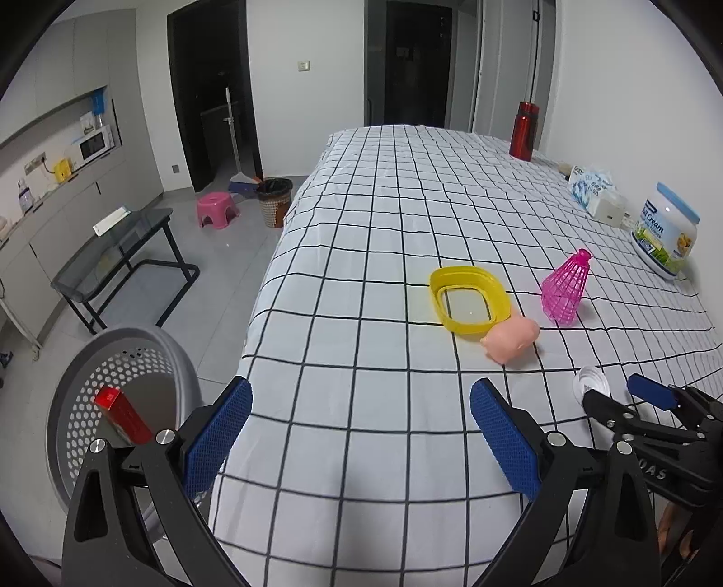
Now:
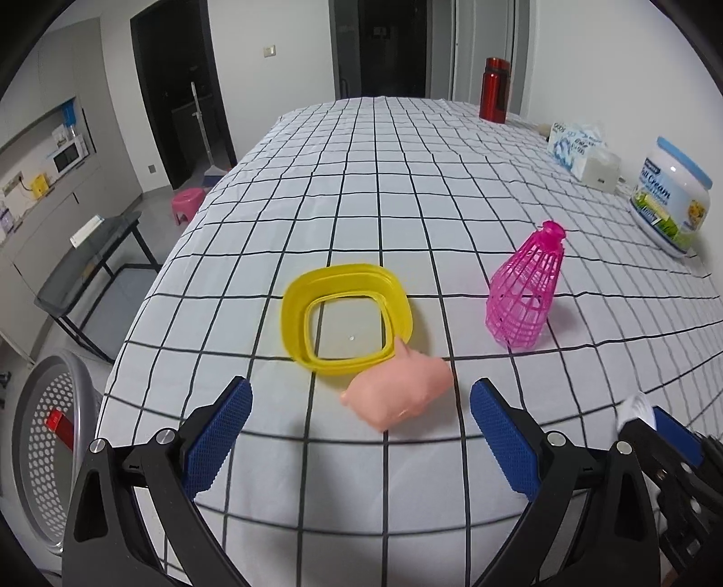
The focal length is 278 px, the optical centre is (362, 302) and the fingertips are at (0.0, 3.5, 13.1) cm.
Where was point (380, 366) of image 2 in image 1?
[504, 322]
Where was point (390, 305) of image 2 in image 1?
[490, 294]
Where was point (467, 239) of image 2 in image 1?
[523, 258]
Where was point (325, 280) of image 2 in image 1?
[448, 275]
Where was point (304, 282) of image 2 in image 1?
[437, 275]
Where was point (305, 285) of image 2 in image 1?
[437, 277]
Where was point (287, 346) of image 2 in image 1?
[438, 315]
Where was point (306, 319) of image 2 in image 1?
[439, 300]
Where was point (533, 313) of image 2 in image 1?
[571, 305]
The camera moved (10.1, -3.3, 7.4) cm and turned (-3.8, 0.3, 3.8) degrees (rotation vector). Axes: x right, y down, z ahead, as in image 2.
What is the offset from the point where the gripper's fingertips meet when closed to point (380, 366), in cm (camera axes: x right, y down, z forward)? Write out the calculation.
In image 1: (504, 322)
Lens distortion: too large to triangulate
Estimated depth ~ 11.8 cm
Right of the camera = (x - centre x) * depth / focal length = (380 - 362) * 11.8 / 278 = 0.8 cm
Down from the camera = (y - centre y) * depth / focal length = (366 - 302) * 11.8 / 278 = 2.7 cm
From the fingertips = (right, down, depth) - fingertips = (0.8, 2.7, 11.8) - (0.0, 3.5, 13.1) = (0.8, -0.8, -1.3) cm
Would the fingertips close on that exact spot? maybe
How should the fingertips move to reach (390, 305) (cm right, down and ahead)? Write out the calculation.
In image 1: (490, 294)
Lens distortion: too large to triangulate
Estimated depth ~ 16.6 cm
Right of the camera = (x - centre x) * depth / focal length = (390 - 362) * 16.6 / 278 = 1.7 cm
Down from the camera = (y - centre y) * depth / focal length = (305 - 302) * 16.6 / 278 = 0.2 cm
From the fingertips = (right, down, depth) - fingertips = (1.7, 0.2, 16.6) - (0.0, 3.5, 13.1) = (1.7, -3.3, 3.5) cm
Would the fingertips close on that exact spot? no
